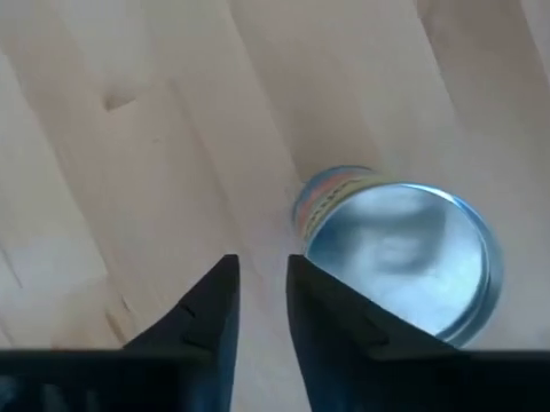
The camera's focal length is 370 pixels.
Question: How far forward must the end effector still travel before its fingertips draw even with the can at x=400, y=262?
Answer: 14 mm more.

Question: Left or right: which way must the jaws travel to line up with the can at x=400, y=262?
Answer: Right, judging by the image.

